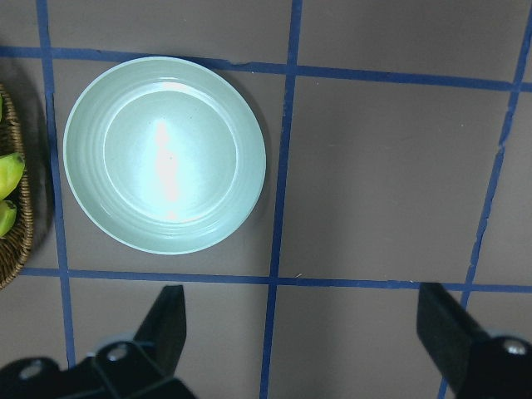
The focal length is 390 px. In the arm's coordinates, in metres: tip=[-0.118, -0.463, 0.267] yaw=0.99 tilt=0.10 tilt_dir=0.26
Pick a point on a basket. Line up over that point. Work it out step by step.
Basket: pixel (15, 244)
Where the gripper would land: (270, 167)
Error right in the picture ≈ -0.268 m
Error up in the picture ≈ -0.069 m
Picture right, in the arm's axes = (cos(yaw), sin(yaw)) = (cos(0.99), sin(0.99)) = (0.549, 0.836)
Picture up, in the arm's axes = (-sin(yaw), cos(yaw)) = (-0.836, 0.549)
Move = error right × picture right + error up × picture up = -0.268 × (0.549, 0.836) + (-0.069) × (-0.836, 0.549) = (-0.089, -0.262) m
New position = tip + move = (-0.118, -0.463) + (-0.089, -0.262) = (-0.207, -0.725) m
Length of the move = √((-0.089)² + (-0.262)²) = 0.277 m
Lined up to begin with (within 0.02 m)? 0.277 ≥ 0.02, so no
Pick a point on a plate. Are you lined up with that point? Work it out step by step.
Plate: pixel (165, 155)
Where the gripper would land: (270, 167)
Error right in the picture ≈ -0.109 m
Error up in the picture ≈ 0.017 m
Picture right, in the arm's axes = (cos(yaw), sin(yaw)) = (cos(0.99), sin(0.99)) = (0.549, 0.836)
Picture up, in the arm's axes = (-sin(yaw), cos(yaw)) = (-0.836, 0.549)
Move = error right × picture right + error up × picture up = -0.109 × (0.549, 0.836) + 0.017 × (-0.836, 0.549) = (-0.074, -0.082) m
New position = tip + move = (-0.118, -0.463) + (-0.074, -0.082) = (-0.192, -0.545) m
Length of the move = √((-0.074)² + (-0.082)²) = 0.110 m
Lined up (within 0.02 m)? 0.110 ≥ 0.02, so no
